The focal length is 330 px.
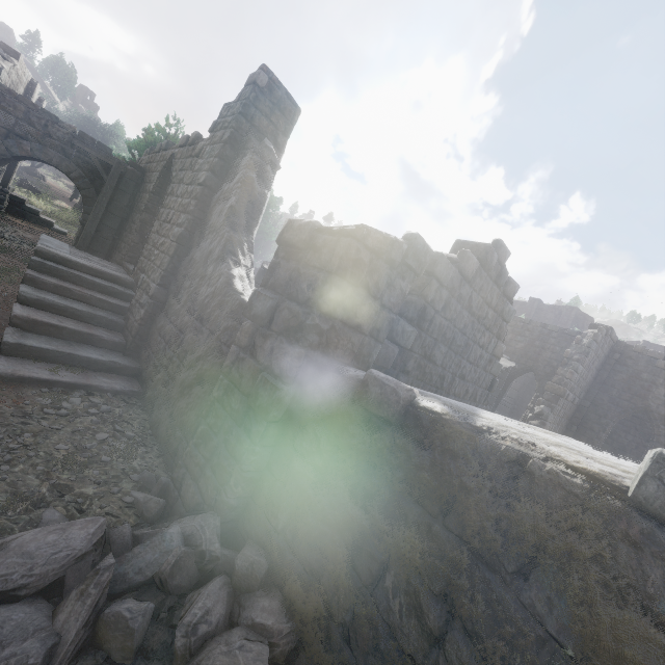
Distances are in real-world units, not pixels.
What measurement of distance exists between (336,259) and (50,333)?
6.81 m

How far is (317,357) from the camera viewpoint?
383cm

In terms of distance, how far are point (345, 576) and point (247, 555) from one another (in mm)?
1137

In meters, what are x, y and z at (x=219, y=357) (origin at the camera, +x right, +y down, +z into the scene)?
(-1.78, 0.40, 5.26)

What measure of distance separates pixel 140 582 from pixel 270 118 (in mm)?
8886

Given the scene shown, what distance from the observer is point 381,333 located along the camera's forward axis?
174 inches

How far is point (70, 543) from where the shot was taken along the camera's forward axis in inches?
124

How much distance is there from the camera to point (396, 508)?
2.75 m

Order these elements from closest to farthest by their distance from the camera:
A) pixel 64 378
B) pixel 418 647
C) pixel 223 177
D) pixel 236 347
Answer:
pixel 418 647, pixel 236 347, pixel 64 378, pixel 223 177

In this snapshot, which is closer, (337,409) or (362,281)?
(337,409)

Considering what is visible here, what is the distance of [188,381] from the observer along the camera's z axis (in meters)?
5.74

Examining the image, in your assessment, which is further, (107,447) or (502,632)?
(107,447)

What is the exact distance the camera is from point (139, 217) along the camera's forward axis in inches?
488

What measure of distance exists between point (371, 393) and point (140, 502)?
3.54m

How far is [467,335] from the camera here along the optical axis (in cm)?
690

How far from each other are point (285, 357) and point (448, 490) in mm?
2082

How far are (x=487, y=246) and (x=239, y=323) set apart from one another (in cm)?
461

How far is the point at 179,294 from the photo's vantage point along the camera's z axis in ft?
24.4

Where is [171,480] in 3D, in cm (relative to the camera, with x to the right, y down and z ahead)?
(-225, 208, 466)

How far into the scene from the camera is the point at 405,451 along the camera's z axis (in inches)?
113

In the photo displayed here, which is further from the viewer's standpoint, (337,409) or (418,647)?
(337,409)

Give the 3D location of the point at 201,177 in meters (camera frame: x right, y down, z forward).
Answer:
(-3.05, -3.60, 7.71)

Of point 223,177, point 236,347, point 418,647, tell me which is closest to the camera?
point 418,647
